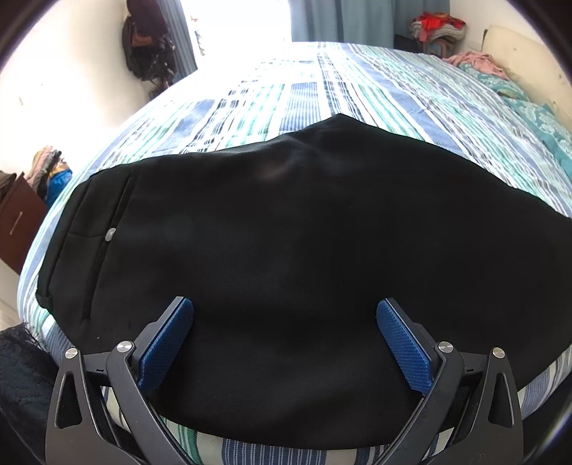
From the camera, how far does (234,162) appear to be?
160mm

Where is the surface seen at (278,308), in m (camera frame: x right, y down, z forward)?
(-0.002, 0.034, 0.101)

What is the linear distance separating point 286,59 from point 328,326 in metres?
0.85

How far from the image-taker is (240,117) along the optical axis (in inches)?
11.72

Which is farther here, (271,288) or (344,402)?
(271,288)

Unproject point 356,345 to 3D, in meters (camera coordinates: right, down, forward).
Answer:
(0.034, 0.051, 0.090)

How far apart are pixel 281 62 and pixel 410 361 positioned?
0.82m

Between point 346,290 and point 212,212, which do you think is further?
point 212,212

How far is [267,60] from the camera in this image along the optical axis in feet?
2.05

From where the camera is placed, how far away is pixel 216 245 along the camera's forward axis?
0.408ft

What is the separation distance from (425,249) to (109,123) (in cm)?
225.2

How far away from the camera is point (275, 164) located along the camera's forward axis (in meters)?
0.16

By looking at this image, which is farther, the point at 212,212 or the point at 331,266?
the point at 212,212

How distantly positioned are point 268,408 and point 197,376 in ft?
0.12

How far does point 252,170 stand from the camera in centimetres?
15.7

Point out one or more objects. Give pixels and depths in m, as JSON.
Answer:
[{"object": "blue-and-green striped bed", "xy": [321, 89], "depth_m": 0.349}, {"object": "black cloth pants", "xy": [286, 257], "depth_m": 0.117}]

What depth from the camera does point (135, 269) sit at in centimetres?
11.4

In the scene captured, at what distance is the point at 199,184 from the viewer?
0.495ft
